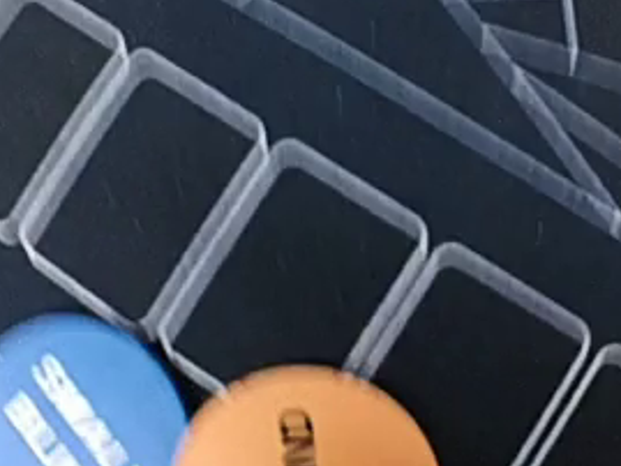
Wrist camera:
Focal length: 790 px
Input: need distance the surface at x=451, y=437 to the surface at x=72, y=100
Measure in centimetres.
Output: 9.8 cm
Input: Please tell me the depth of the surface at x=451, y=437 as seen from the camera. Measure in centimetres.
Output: 13.7 cm
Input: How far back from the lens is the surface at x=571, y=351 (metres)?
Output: 0.136 m
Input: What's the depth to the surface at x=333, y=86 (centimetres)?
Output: 14.7 cm
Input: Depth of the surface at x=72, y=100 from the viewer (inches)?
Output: 6.0 in
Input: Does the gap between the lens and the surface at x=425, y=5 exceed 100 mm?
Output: yes
